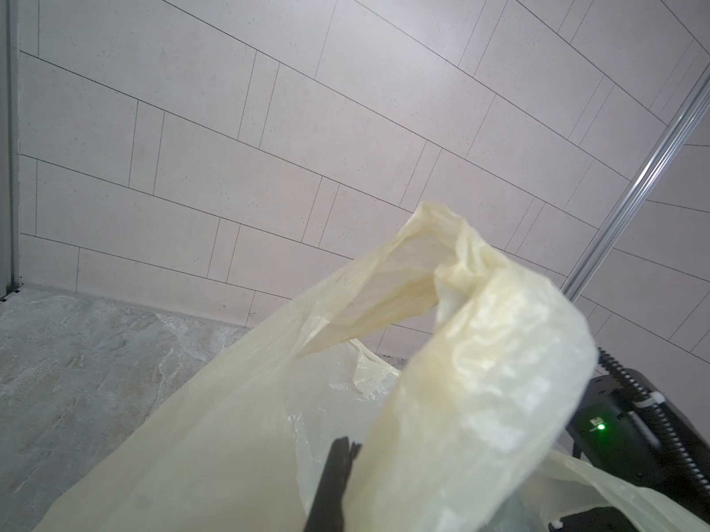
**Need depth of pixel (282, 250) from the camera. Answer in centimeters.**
60.0 centimeters

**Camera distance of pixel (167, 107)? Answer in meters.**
0.476 meters

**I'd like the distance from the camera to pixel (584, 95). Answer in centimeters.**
65.8 centimeters

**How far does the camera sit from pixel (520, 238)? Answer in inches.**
29.4 inches

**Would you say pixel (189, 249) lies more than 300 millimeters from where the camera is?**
yep

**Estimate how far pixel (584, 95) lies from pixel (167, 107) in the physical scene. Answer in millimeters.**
809 millimeters

